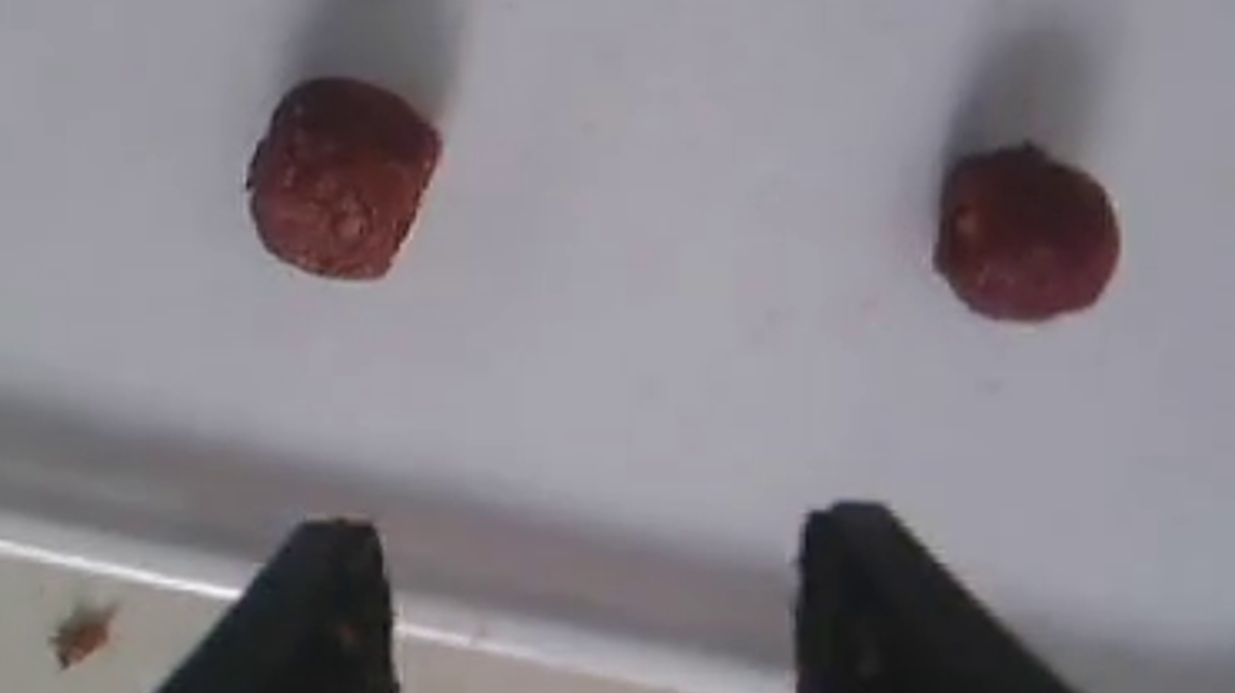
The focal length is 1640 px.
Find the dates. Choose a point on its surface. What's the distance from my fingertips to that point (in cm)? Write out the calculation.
Where the fingertips would meet: pixel (588, 638), depth: about 12.0 cm
Dates: pixel (344, 181), depth: about 23.0 cm
Ahead = object depth - fingertip depth = 23.0 - 12.0 = 11.0 cm
Right of the fingertips: about -3.3 cm
Down from the fingertips: about -3.3 cm
Distance = sqrt(ahead^2 + right^2 + down^2) = sqrt(11.0^2 + (-3.3)^2 + (-3.3)^2) = 11.9 cm
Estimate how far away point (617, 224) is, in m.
0.258
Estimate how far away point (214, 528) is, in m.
0.249
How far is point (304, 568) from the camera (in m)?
0.107
